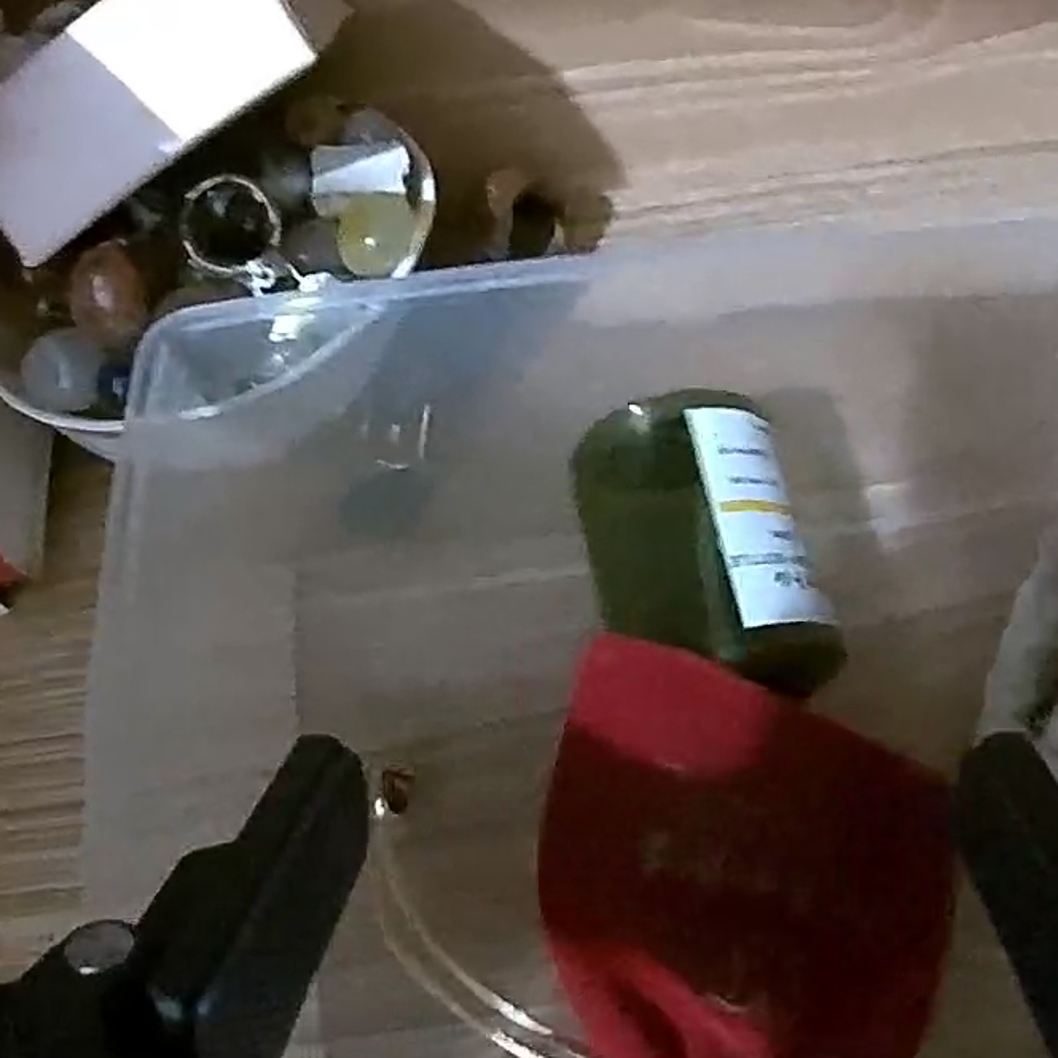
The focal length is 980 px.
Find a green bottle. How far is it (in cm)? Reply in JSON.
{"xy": [697, 555], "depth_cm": 16.2}
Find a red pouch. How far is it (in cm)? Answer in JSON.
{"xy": [749, 886], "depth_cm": 13.4}
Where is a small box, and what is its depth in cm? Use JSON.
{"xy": [228, 16], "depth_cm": 14.2}
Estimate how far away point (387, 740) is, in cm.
18.3
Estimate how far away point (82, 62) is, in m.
0.138
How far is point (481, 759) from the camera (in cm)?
18.3
